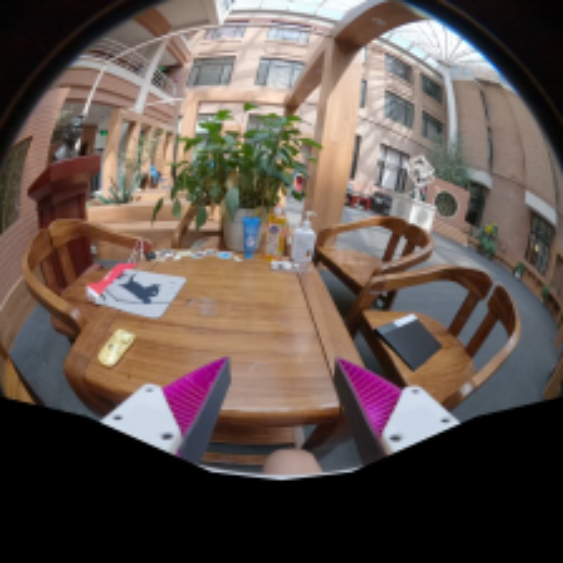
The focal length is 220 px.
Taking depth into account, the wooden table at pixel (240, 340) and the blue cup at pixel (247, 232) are 46.0 cm apart.
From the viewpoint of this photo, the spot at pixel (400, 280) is 90.1 cm away.
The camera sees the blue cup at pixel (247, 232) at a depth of 79.8 cm.
